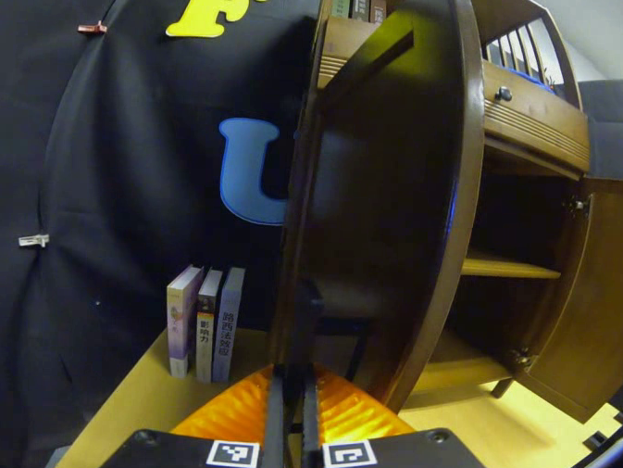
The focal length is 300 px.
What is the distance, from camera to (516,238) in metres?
0.579

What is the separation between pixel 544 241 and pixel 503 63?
60.7 cm

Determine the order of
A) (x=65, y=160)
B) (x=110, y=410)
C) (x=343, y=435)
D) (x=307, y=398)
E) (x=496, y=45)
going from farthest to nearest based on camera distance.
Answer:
(x=496, y=45) > (x=65, y=160) > (x=110, y=410) > (x=307, y=398) > (x=343, y=435)

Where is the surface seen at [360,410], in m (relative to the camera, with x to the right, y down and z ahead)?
(0.019, 0.073, 0.089)

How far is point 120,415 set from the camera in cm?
30.2

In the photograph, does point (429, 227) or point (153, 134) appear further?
point (153, 134)

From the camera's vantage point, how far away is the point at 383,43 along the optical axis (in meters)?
0.137

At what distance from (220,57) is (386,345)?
2.625ft

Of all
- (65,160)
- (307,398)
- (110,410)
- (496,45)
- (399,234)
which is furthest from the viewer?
(496,45)

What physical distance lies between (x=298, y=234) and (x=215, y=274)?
10.28 inches

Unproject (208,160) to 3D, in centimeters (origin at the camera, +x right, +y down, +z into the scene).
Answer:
(-24.6, -19.9, 66.0)

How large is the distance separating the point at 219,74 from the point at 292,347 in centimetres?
75.4

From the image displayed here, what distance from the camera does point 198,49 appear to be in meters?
0.597

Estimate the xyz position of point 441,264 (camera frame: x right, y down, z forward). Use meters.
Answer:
(0.047, 0.013, 0.100)

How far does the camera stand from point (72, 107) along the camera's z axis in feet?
1.552

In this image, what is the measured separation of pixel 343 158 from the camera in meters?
0.216

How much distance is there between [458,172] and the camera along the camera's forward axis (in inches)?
3.55

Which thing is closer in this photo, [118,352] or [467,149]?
[467,149]

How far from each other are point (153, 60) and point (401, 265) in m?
0.828

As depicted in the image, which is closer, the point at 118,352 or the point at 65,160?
the point at 65,160

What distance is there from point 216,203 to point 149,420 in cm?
55.1

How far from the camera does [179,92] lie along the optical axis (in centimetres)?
61.1

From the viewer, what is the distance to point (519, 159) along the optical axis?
0.394m
